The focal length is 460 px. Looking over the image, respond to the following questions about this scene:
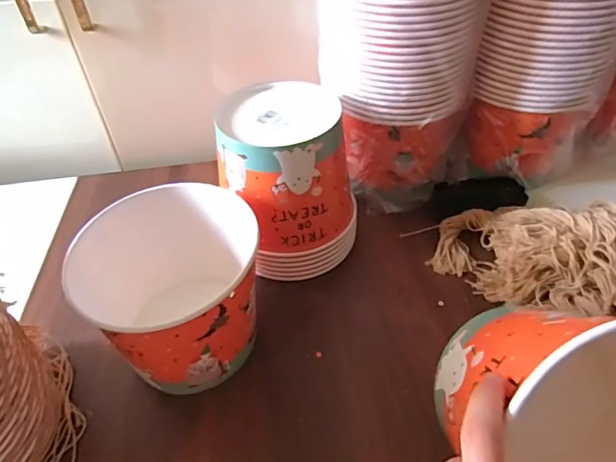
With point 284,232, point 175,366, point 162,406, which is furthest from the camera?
point 284,232

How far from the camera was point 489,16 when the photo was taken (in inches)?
18.75

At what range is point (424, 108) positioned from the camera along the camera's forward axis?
494mm

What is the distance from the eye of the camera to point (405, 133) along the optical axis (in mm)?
526

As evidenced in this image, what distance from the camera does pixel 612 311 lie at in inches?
17.04

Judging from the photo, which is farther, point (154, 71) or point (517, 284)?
point (154, 71)

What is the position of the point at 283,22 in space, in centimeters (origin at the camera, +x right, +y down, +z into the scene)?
(-4.3, -36.8, 77.7)

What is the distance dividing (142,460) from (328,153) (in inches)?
12.62

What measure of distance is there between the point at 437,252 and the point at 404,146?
5.18 inches

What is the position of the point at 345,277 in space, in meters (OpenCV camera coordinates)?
(0.043, 0.053, 0.528)

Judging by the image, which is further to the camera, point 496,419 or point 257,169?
point 257,169

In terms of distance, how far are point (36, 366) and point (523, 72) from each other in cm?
56.5

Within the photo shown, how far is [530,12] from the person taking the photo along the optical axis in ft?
1.485

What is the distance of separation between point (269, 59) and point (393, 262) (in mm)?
472

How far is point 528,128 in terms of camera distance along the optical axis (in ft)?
1.778

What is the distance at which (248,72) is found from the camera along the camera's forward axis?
81.3 centimetres

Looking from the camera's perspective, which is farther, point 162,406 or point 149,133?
point 149,133

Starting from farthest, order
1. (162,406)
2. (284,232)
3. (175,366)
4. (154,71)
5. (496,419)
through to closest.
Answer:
(154,71), (284,232), (162,406), (175,366), (496,419)

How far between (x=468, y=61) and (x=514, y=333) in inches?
12.87

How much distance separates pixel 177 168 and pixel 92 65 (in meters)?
0.190

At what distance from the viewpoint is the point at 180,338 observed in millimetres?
357

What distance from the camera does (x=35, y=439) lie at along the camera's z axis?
0.392 m

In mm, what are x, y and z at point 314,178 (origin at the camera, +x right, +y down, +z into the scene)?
(7, -53, 455)
